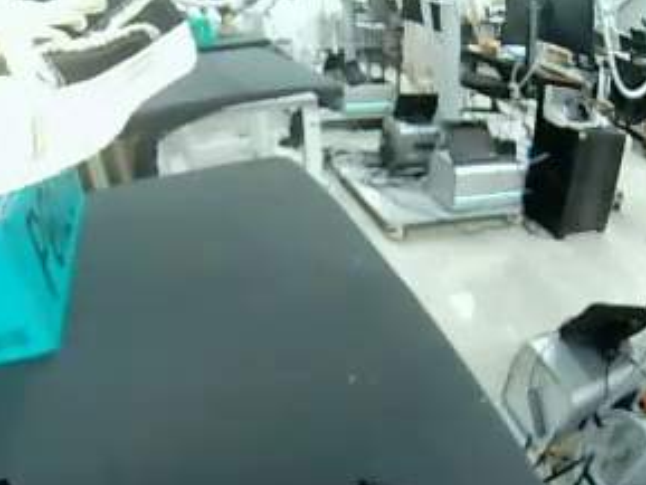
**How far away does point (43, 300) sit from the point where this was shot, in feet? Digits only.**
1.3

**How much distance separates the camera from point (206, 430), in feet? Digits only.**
1.1

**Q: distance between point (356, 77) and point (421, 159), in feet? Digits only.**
4.5

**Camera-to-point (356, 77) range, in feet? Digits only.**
11.6

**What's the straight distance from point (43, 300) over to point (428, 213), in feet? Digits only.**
6.1

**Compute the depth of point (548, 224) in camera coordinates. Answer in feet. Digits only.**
7.0

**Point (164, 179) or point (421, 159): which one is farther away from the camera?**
point (421, 159)

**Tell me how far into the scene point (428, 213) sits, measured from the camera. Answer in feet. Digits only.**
6.9

